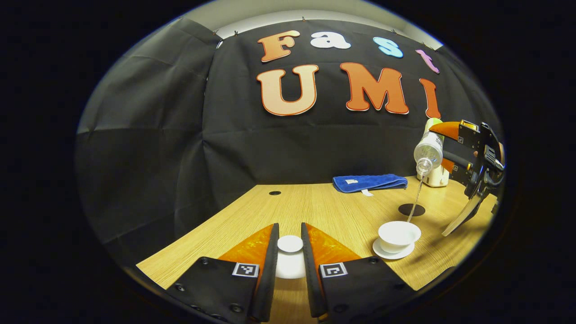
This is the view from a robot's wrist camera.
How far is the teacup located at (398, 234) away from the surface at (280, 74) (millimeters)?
875
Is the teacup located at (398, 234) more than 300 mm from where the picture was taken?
no
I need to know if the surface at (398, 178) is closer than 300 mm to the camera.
no
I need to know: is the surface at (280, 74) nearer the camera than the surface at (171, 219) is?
no
